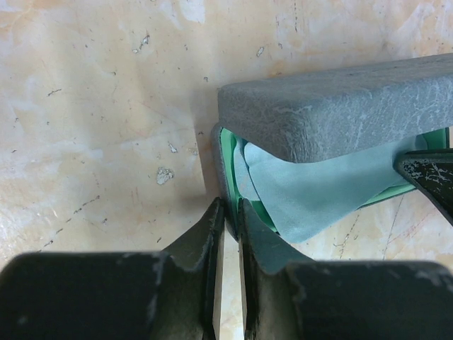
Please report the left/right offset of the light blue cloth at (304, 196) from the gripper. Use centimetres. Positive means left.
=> -4.2
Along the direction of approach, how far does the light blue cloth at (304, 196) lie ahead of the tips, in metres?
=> 0.009
